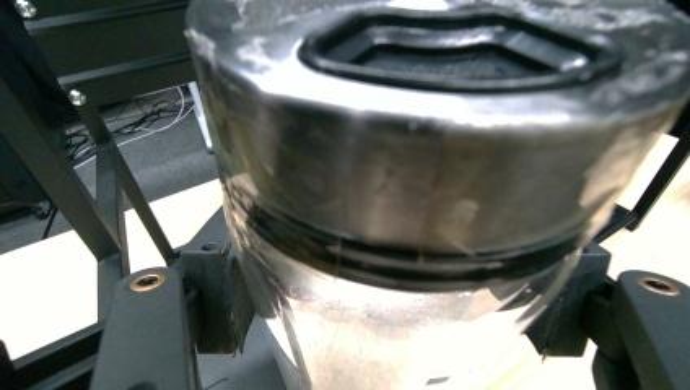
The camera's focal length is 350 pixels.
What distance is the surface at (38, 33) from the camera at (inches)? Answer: The surface at (38, 33) sits about 7.5 in away.
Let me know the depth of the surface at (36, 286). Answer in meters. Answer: The depth is 0.306 m.
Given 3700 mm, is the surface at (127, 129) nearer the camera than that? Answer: yes
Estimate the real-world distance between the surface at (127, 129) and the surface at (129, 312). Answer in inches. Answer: 85.3 in
